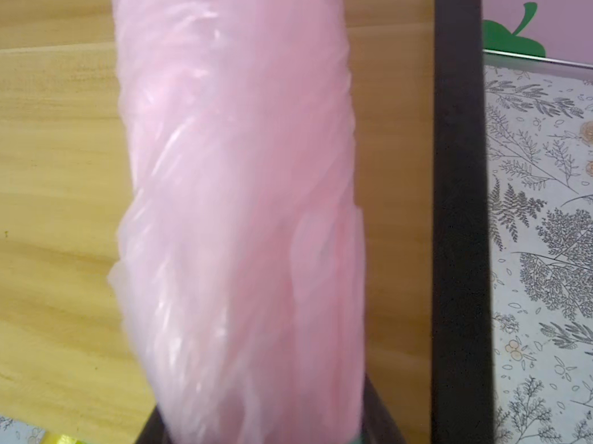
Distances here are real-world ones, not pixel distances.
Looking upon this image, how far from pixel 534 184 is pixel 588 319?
136mm

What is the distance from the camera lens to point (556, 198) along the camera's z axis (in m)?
0.45

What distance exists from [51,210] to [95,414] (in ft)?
0.25

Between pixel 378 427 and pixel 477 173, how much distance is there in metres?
0.06

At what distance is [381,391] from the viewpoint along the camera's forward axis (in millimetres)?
111

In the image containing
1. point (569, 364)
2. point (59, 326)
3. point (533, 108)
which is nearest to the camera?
point (59, 326)

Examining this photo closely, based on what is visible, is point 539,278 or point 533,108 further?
point 533,108

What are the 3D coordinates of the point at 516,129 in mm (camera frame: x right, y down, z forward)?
(261, -107, 474)

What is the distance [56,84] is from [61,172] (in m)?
0.04

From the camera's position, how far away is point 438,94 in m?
0.11

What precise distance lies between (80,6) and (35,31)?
0.03 meters

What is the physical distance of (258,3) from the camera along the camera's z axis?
0.07m

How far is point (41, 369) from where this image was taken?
13.8cm

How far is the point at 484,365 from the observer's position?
3.73 inches

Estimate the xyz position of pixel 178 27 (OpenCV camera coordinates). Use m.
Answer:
(-0.023, -0.035, 0.070)

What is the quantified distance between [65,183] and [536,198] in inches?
18.60

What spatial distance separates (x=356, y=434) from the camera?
0.07m

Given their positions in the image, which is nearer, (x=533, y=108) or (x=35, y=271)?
(x=35, y=271)

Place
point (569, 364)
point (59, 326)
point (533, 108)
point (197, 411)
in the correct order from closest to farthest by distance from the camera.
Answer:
1. point (197, 411)
2. point (59, 326)
3. point (569, 364)
4. point (533, 108)

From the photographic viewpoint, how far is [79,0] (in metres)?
0.17

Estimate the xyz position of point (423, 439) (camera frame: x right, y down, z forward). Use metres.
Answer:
(0.031, 0.050, 0.107)

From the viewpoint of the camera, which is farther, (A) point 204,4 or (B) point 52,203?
(B) point 52,203

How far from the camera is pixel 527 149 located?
46.7cm
